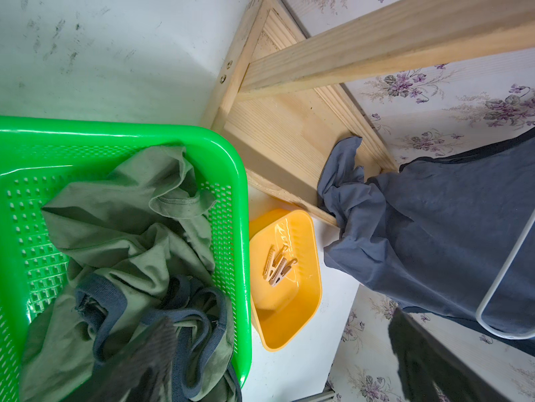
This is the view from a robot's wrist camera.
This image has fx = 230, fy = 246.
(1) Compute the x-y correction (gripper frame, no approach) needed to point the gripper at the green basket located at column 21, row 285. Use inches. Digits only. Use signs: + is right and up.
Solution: -10.8, -3.7
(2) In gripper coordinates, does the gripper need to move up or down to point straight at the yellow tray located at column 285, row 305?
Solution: down
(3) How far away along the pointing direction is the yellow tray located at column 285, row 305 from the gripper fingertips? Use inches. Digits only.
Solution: 11.4
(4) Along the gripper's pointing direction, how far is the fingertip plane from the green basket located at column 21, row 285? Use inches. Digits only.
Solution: 4.3
